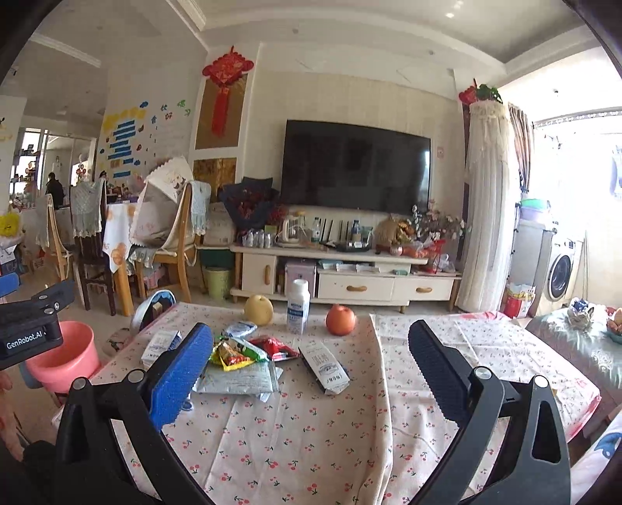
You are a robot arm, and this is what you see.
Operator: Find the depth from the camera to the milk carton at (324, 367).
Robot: 42.5 centimetres
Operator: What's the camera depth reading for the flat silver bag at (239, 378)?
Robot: 35.2 centimetres
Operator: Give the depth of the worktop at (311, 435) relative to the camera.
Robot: 28.7 centimetres
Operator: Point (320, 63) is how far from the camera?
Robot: 161.7 centimetres
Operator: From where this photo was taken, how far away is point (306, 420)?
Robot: 31.7 centimetres
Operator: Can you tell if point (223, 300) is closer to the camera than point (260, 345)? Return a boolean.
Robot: false
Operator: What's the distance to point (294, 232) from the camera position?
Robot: 172.7 centimetres
